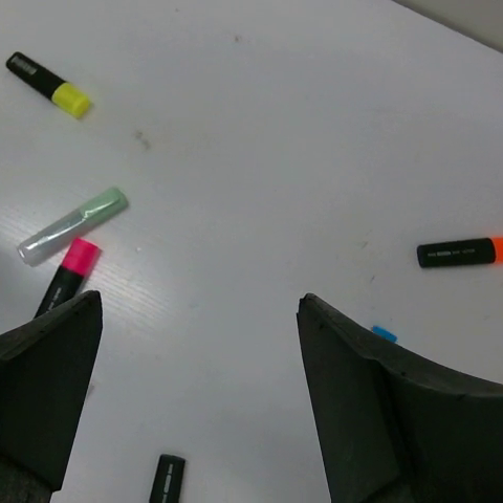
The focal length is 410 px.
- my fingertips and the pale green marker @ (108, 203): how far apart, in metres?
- Right now, the pale green marker @ (108, 203) is 0.296 m from the gripper tips.
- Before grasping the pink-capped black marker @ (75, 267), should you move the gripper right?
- no
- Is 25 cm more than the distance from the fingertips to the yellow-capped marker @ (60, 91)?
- no
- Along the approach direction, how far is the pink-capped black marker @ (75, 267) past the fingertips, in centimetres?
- The forward offset of the pink-capped black marker @ (75, 267) from the gripper's fingertips along the tool axis is 16.1 cm.
